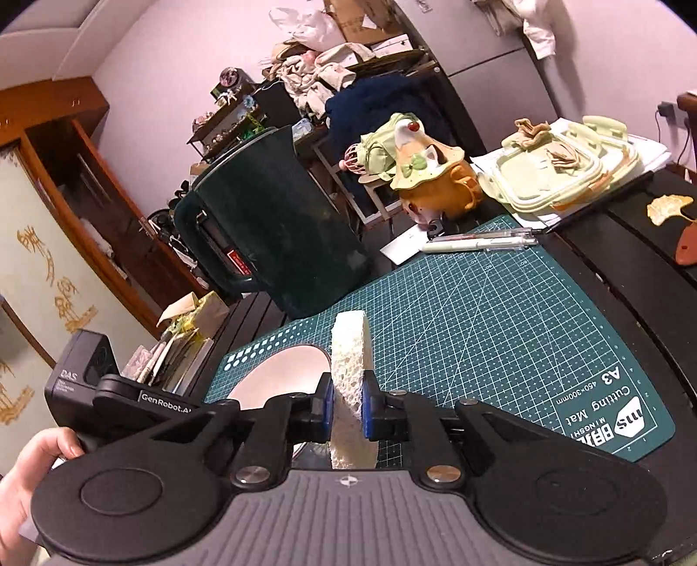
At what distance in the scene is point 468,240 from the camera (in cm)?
31.5

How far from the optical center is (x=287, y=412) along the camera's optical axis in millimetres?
81

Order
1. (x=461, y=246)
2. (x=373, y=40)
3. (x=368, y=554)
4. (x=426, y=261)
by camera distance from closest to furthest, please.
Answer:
1. (x=368, y=554)
2. (x=461, y=246)
3. (x=426, y=261)
4. (x=373, y=40)

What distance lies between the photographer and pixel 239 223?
0.367 m

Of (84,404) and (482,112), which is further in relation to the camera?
(482,112)

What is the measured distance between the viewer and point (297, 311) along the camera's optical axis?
429 millimetres

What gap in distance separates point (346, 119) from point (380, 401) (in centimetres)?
143.2

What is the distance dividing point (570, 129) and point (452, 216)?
0.212m

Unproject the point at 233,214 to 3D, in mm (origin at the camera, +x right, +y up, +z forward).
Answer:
(-139, 107, 361)

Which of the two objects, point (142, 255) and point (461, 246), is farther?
point (142, 255)

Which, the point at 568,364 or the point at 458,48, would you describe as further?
the point at 458,48

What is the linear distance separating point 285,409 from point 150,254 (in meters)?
2.916

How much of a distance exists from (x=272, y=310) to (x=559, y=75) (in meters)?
1.809

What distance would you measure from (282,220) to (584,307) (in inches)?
12.76

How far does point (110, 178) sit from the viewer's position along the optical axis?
182.6cm

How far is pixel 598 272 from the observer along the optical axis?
201mm

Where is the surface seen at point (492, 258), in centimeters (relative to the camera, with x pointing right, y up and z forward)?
(13.8, 4.4, 29.1)

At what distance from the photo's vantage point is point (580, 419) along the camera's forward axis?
136 mm

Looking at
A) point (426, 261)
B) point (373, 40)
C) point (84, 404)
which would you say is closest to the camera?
point (84, 404)

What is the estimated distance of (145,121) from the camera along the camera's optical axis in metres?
1.966

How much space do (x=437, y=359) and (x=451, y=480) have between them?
0.194 m

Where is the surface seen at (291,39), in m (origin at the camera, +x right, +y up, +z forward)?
(-0.339, 1.522, 1.382)

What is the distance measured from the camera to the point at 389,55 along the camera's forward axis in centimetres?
133.4
